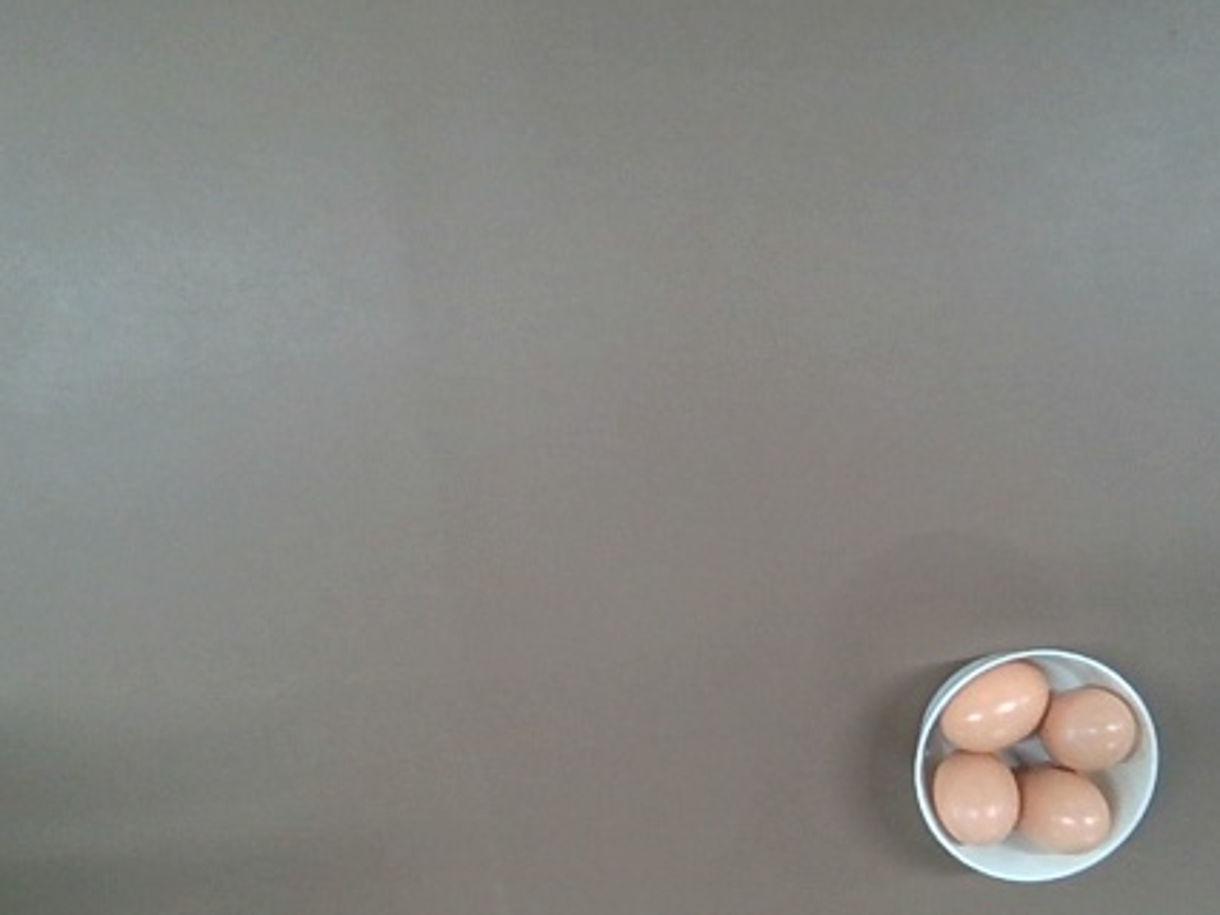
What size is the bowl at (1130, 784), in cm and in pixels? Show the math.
Real size: about 11.6 cm
Edges: (915, 766), (1155, 766)
Size in pixels = 1155 - 915 = 240 px
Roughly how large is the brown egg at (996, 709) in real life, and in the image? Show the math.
Real size: about 5.6 cm
Edges: (944, 736), (1046, 685)
Size in pixels = sqrt((1046 - 944)^2 + (736 - 685)^2) = 114 px
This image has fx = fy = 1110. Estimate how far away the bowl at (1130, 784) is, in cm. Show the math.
Distance = focal length * real size / size in pixels = 1110 * 11.6 / 240 = 53.6 cm
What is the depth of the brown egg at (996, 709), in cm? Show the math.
Distance = focal length * real size / size in pixels = 1110 * 5.6 / 114 = 54.5 cm
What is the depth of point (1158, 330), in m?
0.54
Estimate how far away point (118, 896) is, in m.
0.61
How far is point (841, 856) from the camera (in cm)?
59.5
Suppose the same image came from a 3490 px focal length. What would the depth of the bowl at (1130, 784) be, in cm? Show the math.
Distance = focal length * real size / size in pixels = 3490 * 11.6 / 240 = 168.7 cm
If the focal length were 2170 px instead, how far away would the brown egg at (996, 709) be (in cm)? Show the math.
Distance = focal length * real size / size in pixels = 2170 * 5.6 / 114 = 106.6 cm
